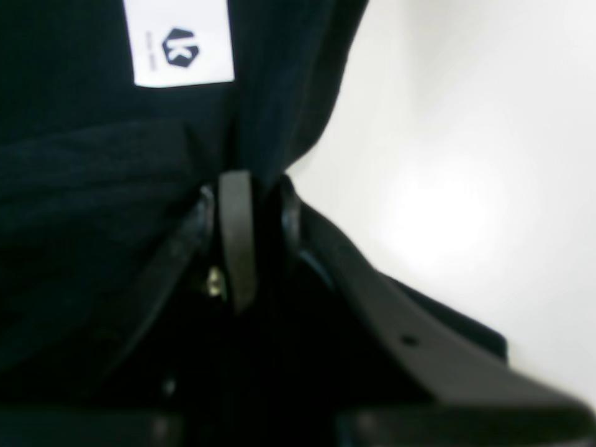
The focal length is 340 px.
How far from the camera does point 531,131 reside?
0.115m

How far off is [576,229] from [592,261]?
11 mm

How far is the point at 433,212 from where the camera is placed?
0.110 m

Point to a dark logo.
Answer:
(180, 43)

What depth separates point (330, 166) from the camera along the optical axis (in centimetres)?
10.9

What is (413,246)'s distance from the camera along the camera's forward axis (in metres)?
0.109

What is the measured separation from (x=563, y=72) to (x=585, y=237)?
0.053 meters

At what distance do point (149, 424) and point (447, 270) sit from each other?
0.317 feet

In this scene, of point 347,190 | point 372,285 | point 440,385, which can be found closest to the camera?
point 440,385

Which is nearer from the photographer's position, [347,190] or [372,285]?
[372,285]

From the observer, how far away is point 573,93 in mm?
117

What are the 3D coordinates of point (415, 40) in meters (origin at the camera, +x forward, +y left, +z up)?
(0.114, -0.037, 0.059)

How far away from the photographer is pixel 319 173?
10.8 centimetres

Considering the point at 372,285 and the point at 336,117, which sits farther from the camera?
the point at 336,117

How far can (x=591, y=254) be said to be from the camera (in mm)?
114

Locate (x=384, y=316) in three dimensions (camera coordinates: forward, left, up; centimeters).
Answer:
(6.5, -1.6, -1.7)

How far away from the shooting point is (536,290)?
0.112 meters

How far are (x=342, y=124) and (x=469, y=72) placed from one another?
44mm
